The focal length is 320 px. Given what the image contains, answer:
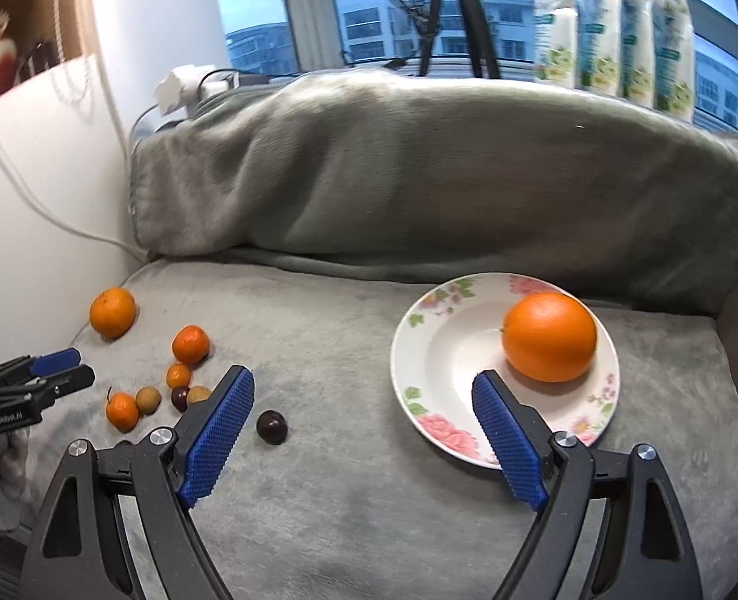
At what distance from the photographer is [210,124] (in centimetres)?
27.6

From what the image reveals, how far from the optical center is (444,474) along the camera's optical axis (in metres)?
0.185

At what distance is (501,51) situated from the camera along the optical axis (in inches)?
27.27

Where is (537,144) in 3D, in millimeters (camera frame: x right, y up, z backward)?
(133, 119, -202)

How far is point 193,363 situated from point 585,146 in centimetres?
40.3

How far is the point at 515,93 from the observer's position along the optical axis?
0.620 ft

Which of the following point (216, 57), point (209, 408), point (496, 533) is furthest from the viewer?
point (216, 57)

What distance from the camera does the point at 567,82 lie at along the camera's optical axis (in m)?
0.267

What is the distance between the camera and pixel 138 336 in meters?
0.320

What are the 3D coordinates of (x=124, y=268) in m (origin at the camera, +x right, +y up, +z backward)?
(-0.412, 0.048, -0.423)

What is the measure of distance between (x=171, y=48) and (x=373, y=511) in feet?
2.364

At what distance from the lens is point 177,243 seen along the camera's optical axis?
402mm

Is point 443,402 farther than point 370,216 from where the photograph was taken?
No

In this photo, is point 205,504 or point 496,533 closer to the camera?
point 496,533

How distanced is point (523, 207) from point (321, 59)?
95.0cm

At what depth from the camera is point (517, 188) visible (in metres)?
0.233

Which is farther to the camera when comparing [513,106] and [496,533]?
[513,106]

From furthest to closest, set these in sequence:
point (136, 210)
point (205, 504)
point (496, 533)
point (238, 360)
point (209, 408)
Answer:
1. point (136, 210)
2. point (238, 360)
3. point (205, 504)
4. point (496, 533)
5. point (209, 408)

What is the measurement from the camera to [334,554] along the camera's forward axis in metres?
0.150

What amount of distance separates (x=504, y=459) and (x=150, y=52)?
2.220 feet

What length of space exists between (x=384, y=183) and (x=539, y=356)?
18.6 cm

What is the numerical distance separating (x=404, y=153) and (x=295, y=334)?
0.190m

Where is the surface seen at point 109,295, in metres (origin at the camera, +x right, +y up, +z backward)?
(-0.333, 0.001, -0.312)
